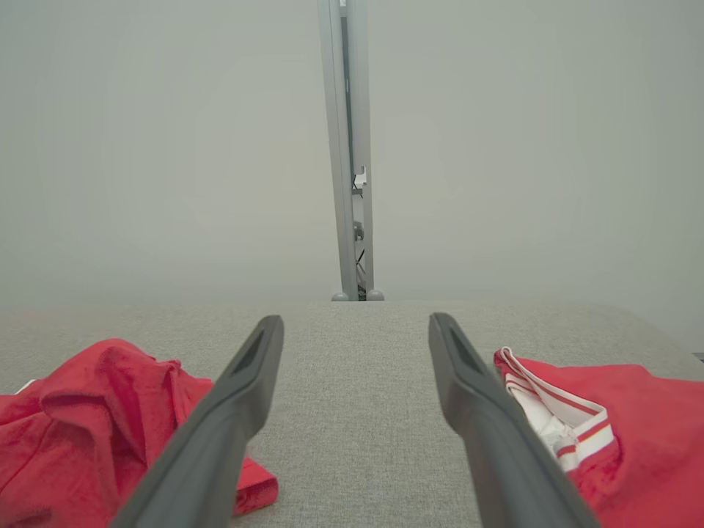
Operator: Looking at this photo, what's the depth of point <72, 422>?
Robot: Estimated at 17 centimetres.
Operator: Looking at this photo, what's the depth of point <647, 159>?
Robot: Estimated at 67 centimetres.
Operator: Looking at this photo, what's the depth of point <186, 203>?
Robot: Estimated at 75 centimetres.
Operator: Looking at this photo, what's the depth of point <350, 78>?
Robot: Estimated at 66 centimetres.
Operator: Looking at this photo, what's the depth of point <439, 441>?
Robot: Estimated at 26 centimetres.
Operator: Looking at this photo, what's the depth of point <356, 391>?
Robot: Estimated at 31 centimetres.
